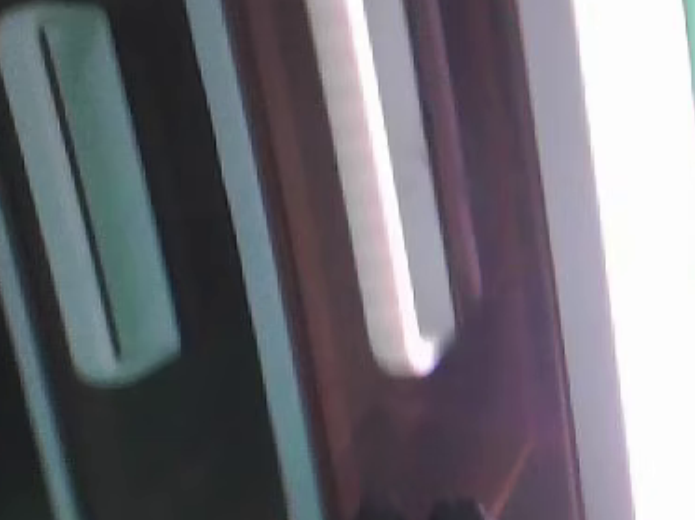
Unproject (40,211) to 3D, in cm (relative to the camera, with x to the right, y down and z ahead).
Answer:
(-8.9, -1.4, 27.8)

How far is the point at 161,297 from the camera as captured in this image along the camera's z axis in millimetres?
282

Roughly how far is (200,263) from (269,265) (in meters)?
0.03

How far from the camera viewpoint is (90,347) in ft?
0.93

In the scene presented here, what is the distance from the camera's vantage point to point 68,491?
1.046ft

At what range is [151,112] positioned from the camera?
10.70 inches

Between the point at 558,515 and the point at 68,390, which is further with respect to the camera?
the point at 68,390

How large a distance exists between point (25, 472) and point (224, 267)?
0.375 ft

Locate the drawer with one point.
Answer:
[420, 250]

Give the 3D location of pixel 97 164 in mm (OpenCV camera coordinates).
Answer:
(-73, -28, 279)

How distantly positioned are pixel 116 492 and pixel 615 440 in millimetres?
170

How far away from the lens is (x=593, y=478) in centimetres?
23.3

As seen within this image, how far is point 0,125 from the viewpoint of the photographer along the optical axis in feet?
0.95

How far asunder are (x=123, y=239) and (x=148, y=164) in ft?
0.08

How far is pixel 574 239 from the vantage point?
22.1cm

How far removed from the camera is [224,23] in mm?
250

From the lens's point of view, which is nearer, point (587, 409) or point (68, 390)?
point (587, 409)
